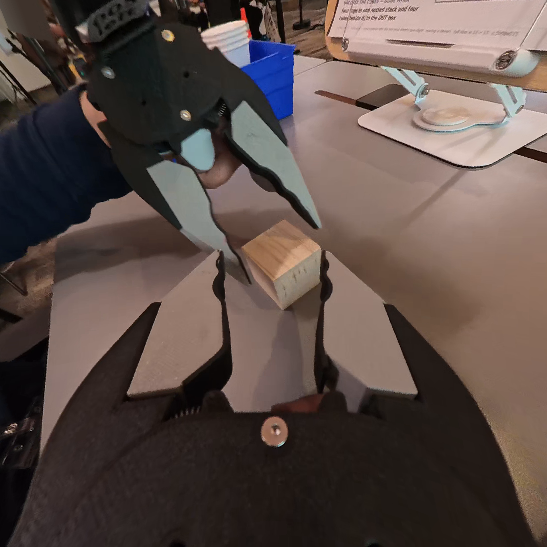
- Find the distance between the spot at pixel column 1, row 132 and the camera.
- around 207 millimeters
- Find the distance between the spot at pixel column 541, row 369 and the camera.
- around 156 millimeters
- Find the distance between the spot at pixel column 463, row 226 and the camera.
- around 237 millimeters
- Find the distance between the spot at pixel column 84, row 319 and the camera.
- around 256 millimeters
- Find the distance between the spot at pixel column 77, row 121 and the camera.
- around 193 millimeters
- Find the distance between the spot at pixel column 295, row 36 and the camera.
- around 4350 millimeters
